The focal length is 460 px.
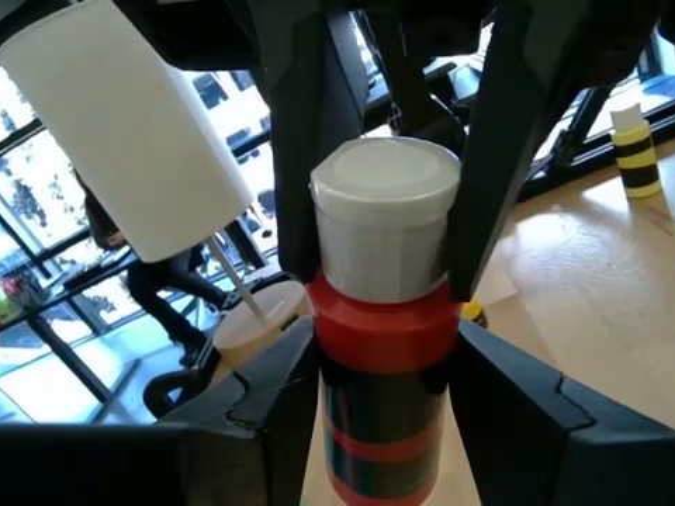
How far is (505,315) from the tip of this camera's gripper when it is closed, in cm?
34.4

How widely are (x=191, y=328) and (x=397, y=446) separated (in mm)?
2914

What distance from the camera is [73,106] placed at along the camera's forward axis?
1.467 feet

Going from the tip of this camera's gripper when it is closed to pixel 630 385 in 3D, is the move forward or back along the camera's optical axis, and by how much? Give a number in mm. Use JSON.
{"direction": "forward", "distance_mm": 188}

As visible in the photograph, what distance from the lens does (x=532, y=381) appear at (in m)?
0.072

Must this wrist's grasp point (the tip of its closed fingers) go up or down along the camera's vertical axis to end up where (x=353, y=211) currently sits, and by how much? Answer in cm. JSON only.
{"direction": "up", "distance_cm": 2.7}

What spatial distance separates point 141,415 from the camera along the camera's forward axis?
2438 millimetres

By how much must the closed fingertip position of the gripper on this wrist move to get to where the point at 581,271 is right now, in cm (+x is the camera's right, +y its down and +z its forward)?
(21.6, -0.2, 31.0)

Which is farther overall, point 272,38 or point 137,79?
point 137,79

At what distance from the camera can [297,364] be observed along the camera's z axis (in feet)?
0.254

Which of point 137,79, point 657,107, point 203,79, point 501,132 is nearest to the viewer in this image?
point 501,132

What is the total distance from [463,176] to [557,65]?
2.4 centimetres

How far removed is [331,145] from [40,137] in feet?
12.777

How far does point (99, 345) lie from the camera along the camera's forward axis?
379.2 centimetres

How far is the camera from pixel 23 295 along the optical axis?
85.16 inches

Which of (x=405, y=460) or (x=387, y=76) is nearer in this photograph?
(x=405, y=460)

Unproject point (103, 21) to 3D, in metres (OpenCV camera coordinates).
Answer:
(-0.218, -0.215, 0.421)

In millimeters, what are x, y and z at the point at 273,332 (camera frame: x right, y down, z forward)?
(-78, 96, 552)

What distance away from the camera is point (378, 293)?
0.082 metres

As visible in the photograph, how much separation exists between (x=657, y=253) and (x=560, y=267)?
0.080 m

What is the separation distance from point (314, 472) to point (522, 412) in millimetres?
336

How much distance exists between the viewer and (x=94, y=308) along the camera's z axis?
12.599 ft

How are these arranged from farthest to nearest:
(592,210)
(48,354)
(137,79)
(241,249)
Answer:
1. (48,354)
2. (241,249)
3. (592,210)
4. (137,79)

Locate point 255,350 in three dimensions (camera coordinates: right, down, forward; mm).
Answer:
(-101, 119, 554)

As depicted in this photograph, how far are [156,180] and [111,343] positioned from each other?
3690 millimetres

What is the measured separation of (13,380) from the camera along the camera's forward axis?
3.966 meters
